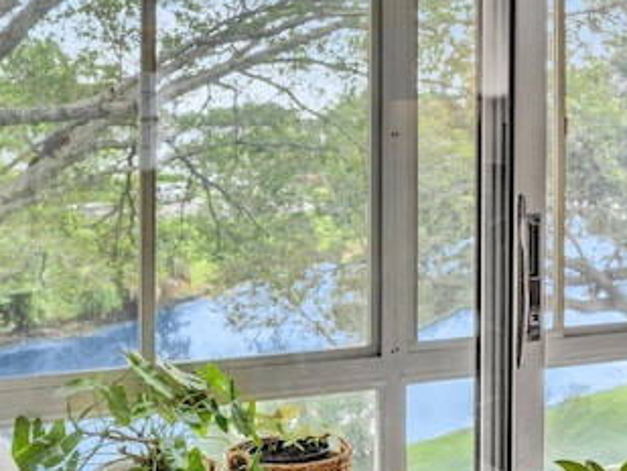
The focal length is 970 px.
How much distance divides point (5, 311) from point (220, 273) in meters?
0.31

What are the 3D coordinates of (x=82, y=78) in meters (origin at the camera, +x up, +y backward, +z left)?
(0.23, -1.42, 0.33)

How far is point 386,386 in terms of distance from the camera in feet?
5.42

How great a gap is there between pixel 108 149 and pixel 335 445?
60 cm

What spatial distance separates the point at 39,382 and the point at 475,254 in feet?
2.42

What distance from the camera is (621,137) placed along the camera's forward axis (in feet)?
5.96

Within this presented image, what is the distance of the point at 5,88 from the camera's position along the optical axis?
1378 millimetres

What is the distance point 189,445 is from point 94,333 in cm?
24

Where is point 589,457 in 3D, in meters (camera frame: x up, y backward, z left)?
(-0.43, -1.87, -0.53)

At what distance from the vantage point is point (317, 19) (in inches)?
61.2

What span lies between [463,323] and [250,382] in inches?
15.4

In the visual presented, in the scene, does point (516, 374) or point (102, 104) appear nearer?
point (102, 104)

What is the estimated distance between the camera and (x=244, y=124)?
4.98ft

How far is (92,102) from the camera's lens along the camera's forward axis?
1.43 metres

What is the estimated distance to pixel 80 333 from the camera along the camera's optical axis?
57.1 inches

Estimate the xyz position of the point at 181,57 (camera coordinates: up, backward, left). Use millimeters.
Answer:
(270, -1473, 200)

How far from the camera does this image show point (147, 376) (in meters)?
1.50

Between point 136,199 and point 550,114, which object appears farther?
point 550,114

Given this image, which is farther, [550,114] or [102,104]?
[550,114]

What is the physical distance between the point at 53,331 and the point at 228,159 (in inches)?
14.1

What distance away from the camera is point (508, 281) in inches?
66.4
